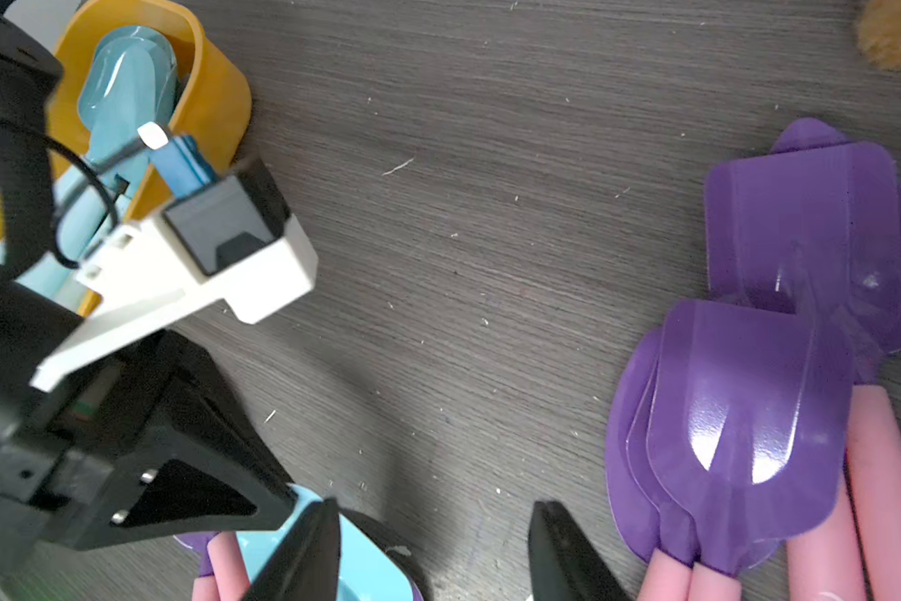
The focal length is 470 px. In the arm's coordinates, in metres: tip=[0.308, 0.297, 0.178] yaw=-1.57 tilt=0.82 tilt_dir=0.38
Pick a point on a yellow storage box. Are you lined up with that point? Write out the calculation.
Yellow storage box: pixel (217, 86)
Spot straight below the gripper: (563, 449)
Gap right in the picture ~ -0.210 m
Gap up in the picture ~ 0.215 m
Picture right, in the arm's axes = (cos(yaw), sin(yaw)) = (cos(-1.57), sin(-1.57)) = (0.001, -1.000)
Picture up, in the arm's axes = (-sin(yaw), cos(yaw)) = (1.000, 0.001)
Move = gap right * picture right + gap up * picture up = -0.210 * (0.001, -1.000) + 0.215 * (1.000, 0.001) = (0.215, 0.210) m
Goal = tip + move = (0.308, 0.297) + (0.215, 0.210) = (0.523, 0.507) m
Length of the move = sqrt(0.215**2 + 0.210**2) = 0.301 m
Lined up (within 0.02 m)? 0.301 >= 0.02, so no
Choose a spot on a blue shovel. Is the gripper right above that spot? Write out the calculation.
Blue shovel: pixel (370, 573)
Spot straight below the gripper: (563, 449)
Gap right in the picture ~ -0.101 m
Gap up in the picture ~ -0.060 m
Picture right, in the arm's axes = (cos(yaw), sin(yaw)) = (cos(-1.57), sin(-1.57)) = (0.001, -1.000)
Picture up, in the arm's axes = (-sin(yaw), cos(yaw)) = (1.000, 0.001)
Move = gap right * picture right + gap up * picture up = -0.101 * (0.001, -1.000) + (-0.060) * (1.000, 0.001) = (-0.060, 0.101) m
Goal = tip + move = (0.308, 0.297) + (-0.060, 0.101) = (0.248, 0.398) m
Length of the move = sqrt((-0.060)**2 + 0.101**2) = 0.117 m
Lined up (within 0.02 m)? 0.117 >= 0.02, so no
